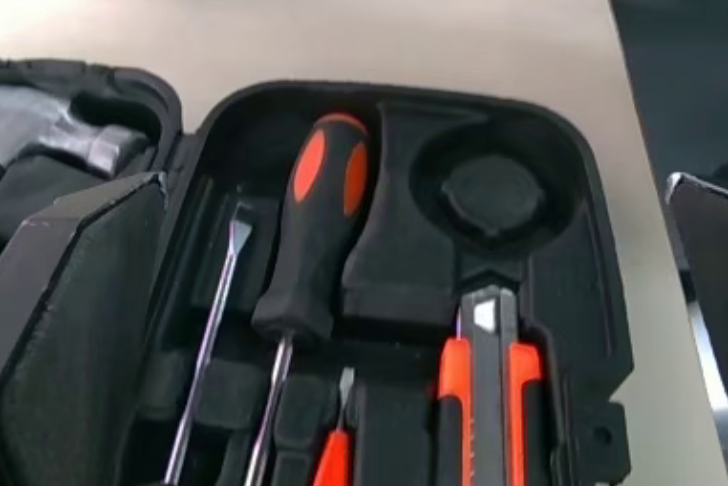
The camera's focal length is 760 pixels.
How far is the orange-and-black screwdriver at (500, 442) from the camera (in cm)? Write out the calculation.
True size ~ 2.8 cm
Edges: (437, 439), (540, 444)
Size in pixels = sqrt((540 - 437)**2 + (444 - 439)**2) = 103 px
Depth = focal length * true size / size in pixels = 760 * 2.8 / 103 = 20.7 cm
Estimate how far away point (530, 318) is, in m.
0.224
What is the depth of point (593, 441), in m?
0.192
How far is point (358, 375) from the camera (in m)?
0.219
